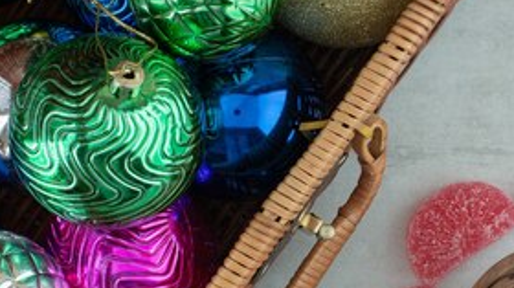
I want to know how far the patterned green ornament @ (x=105, y=131) is from the camera. (Unit: cm) Leave out the unit.
59.2

At what distance from the camera does the magenta pink ornament @ (x=134, y=274) appear in cm? Leave out the unit.
64.4

Compared to 3 centimetres, is the patterned green ornament @ (x=105, y=131) wider? (yes/no)
yes

